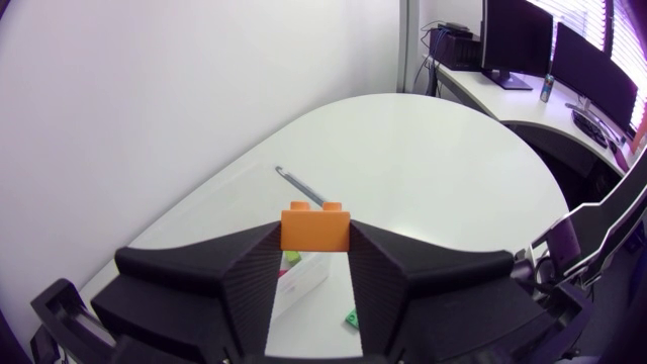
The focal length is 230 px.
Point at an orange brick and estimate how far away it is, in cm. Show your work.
Location: (315, 224)
Edge pixels: (315, 210), (315, 251)
Size in pixels = 251 − 210 = 41 px
True size ≈ 1.8 cm
Depth = focal length × true size / size in pixels = 230 × 1.8 / 41 = 10.1 cm
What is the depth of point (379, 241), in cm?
6.7
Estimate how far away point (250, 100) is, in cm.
62.9
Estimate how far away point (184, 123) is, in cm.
50.1
